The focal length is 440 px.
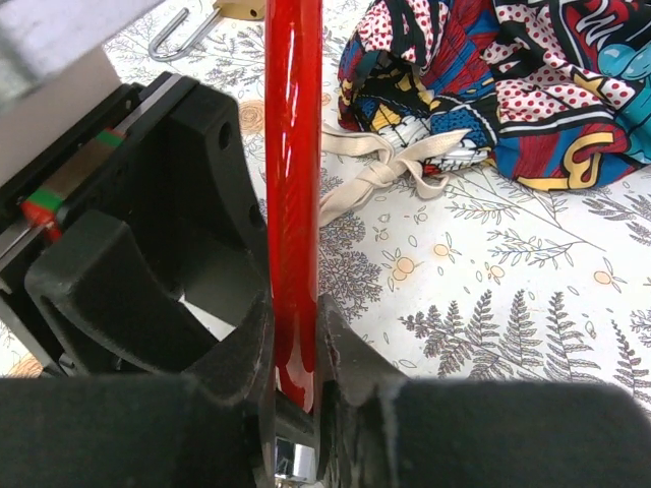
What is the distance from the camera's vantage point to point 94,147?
10.6 cm

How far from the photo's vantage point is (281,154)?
99 mm

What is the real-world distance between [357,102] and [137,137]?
0.766ft

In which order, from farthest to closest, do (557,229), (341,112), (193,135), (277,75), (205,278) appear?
(341,112), (557,229), (205,278), (193,135), (277,75)

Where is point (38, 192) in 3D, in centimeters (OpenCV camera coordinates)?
(-6.6, -1.2, 9.7)

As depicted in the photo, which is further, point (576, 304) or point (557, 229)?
point (557, 229)

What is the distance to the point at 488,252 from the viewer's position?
0.876 feet

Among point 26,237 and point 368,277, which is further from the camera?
point 368,277

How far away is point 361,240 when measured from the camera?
0.279 meters

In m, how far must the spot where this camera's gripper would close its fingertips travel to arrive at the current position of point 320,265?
0.124

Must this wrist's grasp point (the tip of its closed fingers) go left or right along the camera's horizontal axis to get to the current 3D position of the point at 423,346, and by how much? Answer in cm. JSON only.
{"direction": "right", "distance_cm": 6.2}

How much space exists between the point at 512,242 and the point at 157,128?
0.728ft

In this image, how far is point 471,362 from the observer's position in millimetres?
233

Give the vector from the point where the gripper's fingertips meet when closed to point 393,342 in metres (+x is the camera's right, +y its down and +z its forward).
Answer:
(0.046, 0.034, 0.093)

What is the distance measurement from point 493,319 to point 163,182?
0.191 metres

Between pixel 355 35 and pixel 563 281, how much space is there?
197 mm

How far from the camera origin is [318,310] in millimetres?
124

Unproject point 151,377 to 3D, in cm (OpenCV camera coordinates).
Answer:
(-1.4, 1.1, 3.4)

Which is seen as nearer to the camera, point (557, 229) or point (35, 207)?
point (35, 207)

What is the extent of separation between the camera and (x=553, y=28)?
0.856ft

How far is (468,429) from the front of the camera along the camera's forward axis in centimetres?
3.3

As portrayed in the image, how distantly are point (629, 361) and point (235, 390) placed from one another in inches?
9.16

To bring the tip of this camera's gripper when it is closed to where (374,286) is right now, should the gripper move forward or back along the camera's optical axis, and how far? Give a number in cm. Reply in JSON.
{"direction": "forward", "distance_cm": 11.2}

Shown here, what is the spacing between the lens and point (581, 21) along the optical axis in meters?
0.262

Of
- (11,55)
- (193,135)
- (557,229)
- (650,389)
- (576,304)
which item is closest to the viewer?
(11,55)

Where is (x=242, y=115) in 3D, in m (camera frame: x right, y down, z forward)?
(-0.067, -0.104, 0.353)

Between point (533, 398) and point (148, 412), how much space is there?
1.17 inches
